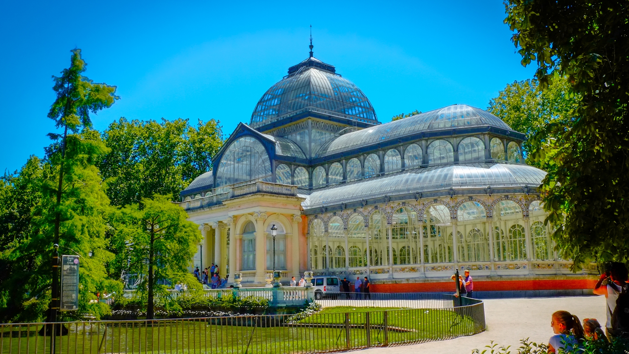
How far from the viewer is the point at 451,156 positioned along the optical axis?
1553 inches

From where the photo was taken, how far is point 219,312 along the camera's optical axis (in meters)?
31.0

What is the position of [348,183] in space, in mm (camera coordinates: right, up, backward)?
(2527, -447, -44438)

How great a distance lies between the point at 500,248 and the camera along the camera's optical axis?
38.1m

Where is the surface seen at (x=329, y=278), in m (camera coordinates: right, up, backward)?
(0.89, -6.15, -36.62)

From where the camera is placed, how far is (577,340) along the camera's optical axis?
320 inches

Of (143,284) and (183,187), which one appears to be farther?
(183,187)

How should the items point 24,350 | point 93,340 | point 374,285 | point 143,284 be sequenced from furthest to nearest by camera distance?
point 374,285, point 143,284, point 93,340, point 24,350

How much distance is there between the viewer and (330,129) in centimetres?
5119

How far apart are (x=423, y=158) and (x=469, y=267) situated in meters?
9.29

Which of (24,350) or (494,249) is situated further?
(494,249)

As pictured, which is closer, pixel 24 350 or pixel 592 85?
pixel 592 85

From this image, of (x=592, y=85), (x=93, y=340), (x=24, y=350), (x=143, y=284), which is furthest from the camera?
(x=143, y=284)

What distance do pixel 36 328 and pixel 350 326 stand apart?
7691mm

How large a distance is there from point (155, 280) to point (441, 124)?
2179 cm

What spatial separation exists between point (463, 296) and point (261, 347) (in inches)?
397

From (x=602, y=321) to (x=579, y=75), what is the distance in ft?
42.5

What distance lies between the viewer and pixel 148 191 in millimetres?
55969

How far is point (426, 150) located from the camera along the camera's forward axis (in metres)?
40.3

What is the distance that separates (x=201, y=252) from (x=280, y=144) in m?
10.4

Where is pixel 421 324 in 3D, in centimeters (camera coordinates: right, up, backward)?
(309, -426, -1747)

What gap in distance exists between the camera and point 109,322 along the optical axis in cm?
1365

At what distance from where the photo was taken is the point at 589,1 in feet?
29.9
